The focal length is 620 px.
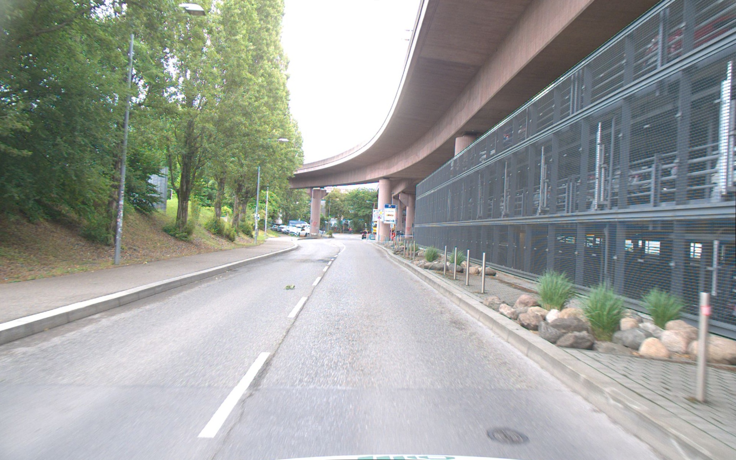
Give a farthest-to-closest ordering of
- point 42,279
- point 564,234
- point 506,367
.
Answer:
point 564,234 > point 42,279 > point 506,367

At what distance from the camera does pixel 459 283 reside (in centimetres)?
1635

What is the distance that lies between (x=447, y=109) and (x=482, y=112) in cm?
1224

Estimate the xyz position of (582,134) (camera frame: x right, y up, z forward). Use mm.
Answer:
(5484, 2302, 16314)

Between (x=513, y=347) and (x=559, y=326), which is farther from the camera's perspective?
(x=559, y=326)

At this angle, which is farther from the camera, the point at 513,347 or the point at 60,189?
the point at 60,189

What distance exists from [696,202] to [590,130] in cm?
530

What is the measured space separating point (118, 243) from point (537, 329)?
66.0ft

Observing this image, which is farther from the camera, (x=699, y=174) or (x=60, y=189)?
(x=60, y=189)

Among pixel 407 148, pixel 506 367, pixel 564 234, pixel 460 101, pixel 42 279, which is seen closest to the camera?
pixel 506 367

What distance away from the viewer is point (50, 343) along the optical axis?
7823 mm

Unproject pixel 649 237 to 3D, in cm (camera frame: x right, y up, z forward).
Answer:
(551, -20, 1239)

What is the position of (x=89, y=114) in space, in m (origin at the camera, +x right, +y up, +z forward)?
(-8.89, 3.35, 19.38)

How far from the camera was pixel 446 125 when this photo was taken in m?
49.2

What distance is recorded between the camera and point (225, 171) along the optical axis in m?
36.8

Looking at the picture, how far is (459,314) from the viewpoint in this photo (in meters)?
11.5

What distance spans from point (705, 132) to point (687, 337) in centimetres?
383

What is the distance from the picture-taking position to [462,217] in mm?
34889

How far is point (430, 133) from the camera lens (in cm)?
5897

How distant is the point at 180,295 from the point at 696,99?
10.9 m

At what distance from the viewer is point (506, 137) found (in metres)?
24.9

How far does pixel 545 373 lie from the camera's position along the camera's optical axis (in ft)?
22.0

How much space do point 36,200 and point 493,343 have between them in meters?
19.9
